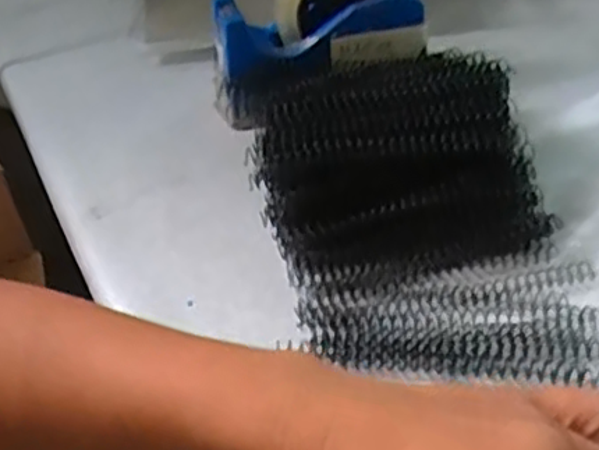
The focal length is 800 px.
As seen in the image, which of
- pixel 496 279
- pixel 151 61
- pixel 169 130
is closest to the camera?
pixel 496 279

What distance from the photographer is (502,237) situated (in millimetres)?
482

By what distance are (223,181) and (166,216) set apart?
1.79 inches

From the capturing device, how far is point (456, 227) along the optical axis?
480 mm

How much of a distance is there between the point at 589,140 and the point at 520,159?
103 mm

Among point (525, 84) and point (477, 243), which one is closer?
point (477, 243)

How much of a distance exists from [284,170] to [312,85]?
0.241 ft

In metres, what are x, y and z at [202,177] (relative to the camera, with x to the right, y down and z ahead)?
(-0.067, -0.033, 0.550)

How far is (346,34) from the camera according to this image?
1.927 ft

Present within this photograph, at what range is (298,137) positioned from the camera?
0.487 m

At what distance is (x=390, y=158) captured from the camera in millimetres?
476

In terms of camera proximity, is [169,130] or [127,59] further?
[127,59]

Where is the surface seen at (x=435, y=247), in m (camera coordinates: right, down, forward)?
(0.080, 0.013, 0.479)

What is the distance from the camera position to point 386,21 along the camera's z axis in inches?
23.35

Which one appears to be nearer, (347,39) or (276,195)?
(276,195)

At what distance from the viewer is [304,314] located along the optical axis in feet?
1.525

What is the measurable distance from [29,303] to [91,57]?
1.465ft

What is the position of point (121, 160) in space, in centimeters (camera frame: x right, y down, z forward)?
(-13.0, -4.7, 57.8)

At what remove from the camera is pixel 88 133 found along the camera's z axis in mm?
612

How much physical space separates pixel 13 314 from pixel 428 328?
237 millimetres

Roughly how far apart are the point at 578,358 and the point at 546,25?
14.82 inches

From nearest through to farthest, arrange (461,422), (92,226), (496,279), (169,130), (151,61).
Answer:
(461,422)
(496,279)
(92,226)
(169,130)
(151,61)

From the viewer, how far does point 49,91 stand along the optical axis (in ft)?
2.187
